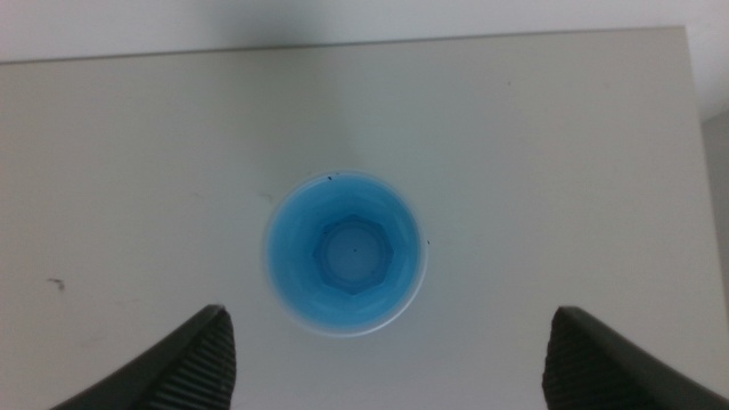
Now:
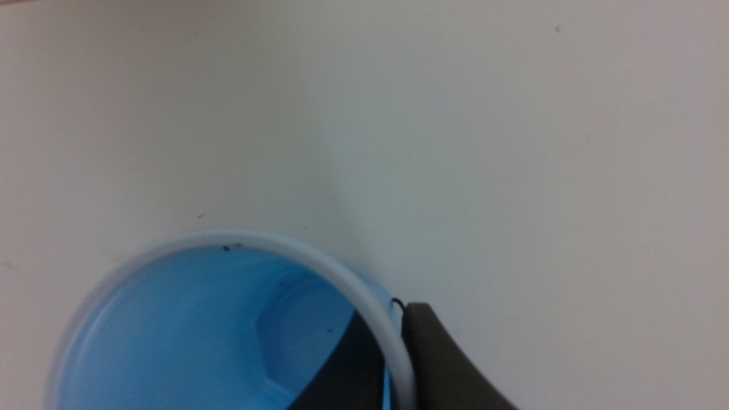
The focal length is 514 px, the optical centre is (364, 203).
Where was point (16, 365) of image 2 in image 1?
[186, 254]
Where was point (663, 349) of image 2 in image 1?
[567, 255]
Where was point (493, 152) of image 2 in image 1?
[475, 141]
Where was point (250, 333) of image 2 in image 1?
[331, 238]
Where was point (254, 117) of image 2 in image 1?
[338, 115]
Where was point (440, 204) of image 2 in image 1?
[444, 170]
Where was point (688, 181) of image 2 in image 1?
[584, 162]
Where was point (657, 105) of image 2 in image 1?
[568, 119]
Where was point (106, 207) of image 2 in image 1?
[247, 164]
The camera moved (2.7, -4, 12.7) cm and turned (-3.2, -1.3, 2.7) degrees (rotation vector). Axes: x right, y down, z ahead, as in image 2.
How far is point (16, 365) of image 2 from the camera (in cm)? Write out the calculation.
Match in image 1: (186, 254)
Lens distortion: small
Corrected for the turn = (186, 254) rotated by (3.2, 1.3, -2.7) degrees = (202, 233)
Parallax in x = 202 − 16 = 186 px
Pixels from centre = 202 − 364 = -162 px
Depth = (focal length × move right − pixels from centre × move ahead) / parallax = (514 × 2.7 − (-162) × 12.7) / 186 = (1387.8 − (-2057.4)) / 186 = 3445.2 / 186 = 18.5 cm
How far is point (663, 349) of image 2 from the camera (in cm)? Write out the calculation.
Match in image 1: (567, 255)
Lens distortion: small
Corrected for the turn = (567, 255) rotated by (3.2, 1.3, -2.7) degrees = (581, 217)
Parallax in y = 217 − 349 = -132 px
Pixels from centre = 217 − 203 = 14 px
Depth = (focal length × move down − pixels from centre × move ahead) / parallax = (514 × (-4) − 14 × 12.7) / (-132) = (-2056 − 177.8) / (-132) = -2233.8 / (-132) = 16.9 cm
